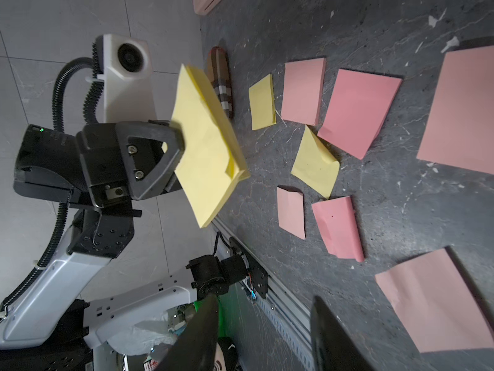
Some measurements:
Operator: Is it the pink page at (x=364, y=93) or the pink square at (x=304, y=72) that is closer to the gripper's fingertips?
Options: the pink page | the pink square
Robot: the pink page
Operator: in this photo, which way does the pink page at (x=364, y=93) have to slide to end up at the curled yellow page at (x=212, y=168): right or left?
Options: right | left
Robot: left
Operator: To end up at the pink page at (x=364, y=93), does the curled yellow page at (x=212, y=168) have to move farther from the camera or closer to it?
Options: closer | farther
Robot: farther
